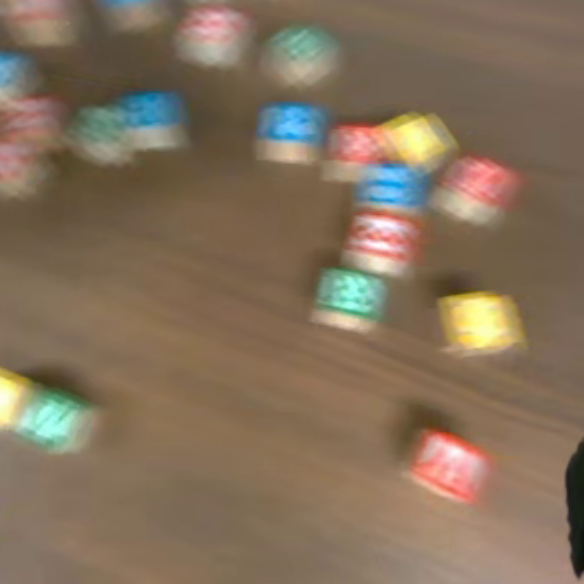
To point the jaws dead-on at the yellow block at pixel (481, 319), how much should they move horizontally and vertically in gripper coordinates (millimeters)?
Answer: 144 millimeters to the right and 103 millimeters down
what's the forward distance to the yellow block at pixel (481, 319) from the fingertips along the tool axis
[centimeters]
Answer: About 23.9 centimeters
